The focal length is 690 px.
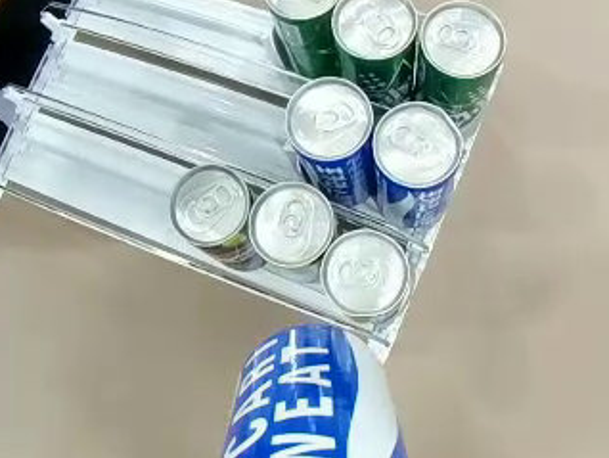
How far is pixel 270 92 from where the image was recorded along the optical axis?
554 mm

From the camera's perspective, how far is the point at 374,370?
0.184 metres

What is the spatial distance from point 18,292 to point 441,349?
356mm

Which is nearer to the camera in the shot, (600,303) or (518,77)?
(600,303)

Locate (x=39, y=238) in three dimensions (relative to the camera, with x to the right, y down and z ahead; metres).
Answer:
(-0.227, 0.004, 0.562)

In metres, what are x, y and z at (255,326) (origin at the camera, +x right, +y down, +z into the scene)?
(-0.038, 0.075, 0.527)

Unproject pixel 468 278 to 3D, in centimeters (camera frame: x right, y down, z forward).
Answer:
(12.5, 3.7, 51.4)

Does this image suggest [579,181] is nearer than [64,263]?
Yes

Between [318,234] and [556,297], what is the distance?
21.4 cm

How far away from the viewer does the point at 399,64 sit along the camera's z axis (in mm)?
414

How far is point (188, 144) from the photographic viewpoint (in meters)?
0.553

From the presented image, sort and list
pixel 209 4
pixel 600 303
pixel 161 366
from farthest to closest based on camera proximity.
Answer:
1. pixel 209 4
2. pixel 161 366
3. pixel 600 303

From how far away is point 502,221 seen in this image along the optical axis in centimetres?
51.8

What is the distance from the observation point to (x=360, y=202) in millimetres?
472

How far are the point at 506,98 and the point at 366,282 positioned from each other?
231mm

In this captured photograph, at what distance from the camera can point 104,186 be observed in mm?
557

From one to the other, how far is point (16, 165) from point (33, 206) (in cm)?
4.1

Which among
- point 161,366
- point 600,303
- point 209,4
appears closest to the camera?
point 600,303

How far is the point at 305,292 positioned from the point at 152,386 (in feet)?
0.476

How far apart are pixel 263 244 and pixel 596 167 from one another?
284 mm

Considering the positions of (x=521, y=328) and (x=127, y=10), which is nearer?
(x=521, y=328)

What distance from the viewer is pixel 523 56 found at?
1.763ft

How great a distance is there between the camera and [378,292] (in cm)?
39.5
